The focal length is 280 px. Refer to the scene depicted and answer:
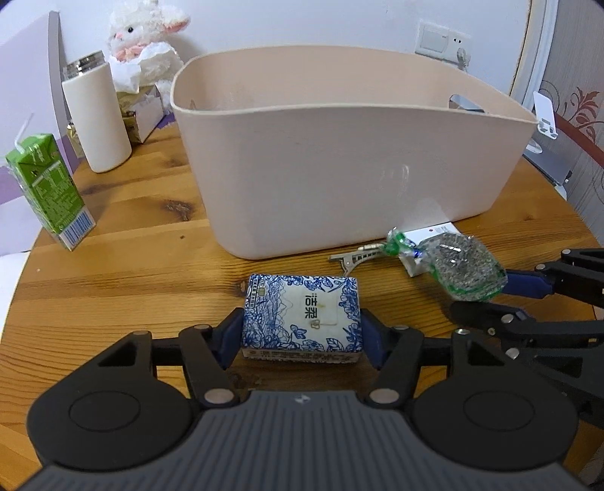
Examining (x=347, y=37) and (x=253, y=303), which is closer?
(x=253, y=303)

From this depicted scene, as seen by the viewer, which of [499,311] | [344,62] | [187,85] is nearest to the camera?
[499,311]

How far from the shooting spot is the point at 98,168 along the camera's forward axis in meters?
0.28

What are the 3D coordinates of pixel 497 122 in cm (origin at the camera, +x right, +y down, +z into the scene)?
(12.9, -8.1, 14.1)

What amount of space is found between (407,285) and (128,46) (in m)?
0.52

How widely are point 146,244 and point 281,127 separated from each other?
0.537 ft

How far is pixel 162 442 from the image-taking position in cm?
4.0

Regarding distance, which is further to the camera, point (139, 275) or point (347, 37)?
point (347, 37)

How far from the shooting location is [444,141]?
0.14m

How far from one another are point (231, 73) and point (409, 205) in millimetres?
223

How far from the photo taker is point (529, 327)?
10.0 centimetres

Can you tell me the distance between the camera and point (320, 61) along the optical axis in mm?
268

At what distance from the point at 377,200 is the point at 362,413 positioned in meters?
0.14

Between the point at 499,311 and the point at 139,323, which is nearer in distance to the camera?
the point at 499,311

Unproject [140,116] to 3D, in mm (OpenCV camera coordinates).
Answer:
(-228, -179, 315)

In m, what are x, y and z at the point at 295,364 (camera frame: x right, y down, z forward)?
(-0.005, 0.070, 0.154)

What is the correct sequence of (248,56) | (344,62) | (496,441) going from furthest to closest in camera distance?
(344,62), (248,56), (496,441)

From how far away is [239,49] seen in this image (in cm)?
23.4

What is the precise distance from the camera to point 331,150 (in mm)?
134

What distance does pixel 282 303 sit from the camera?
0.470 feet

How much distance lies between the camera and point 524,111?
181mm

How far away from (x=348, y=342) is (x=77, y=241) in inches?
10.03

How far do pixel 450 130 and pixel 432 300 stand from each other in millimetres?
117
